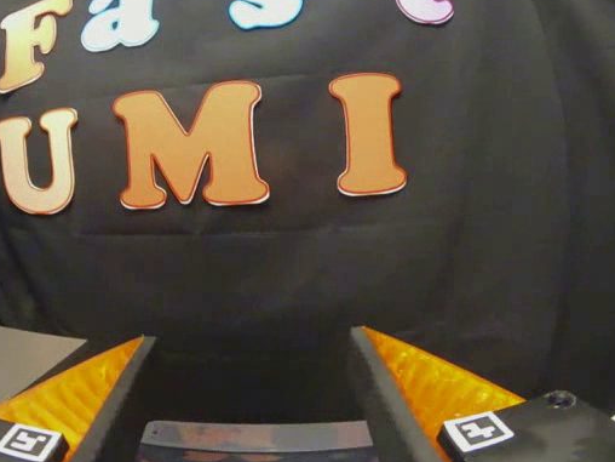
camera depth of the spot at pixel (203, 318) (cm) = 100.7
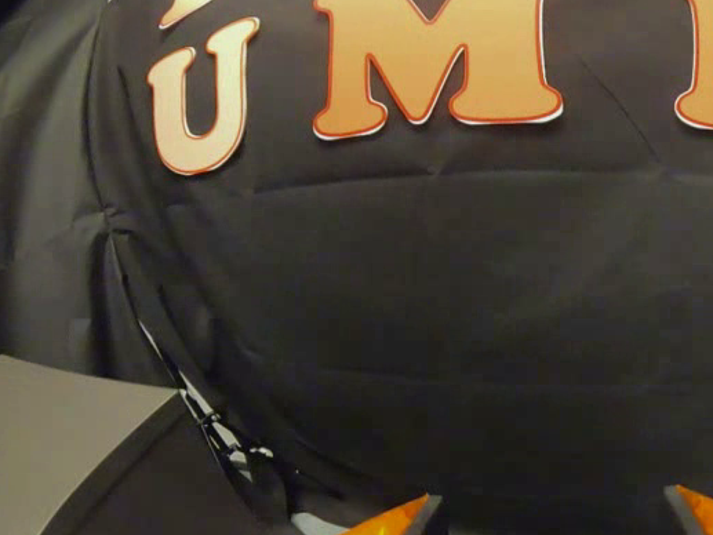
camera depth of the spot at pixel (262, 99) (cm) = 75.5
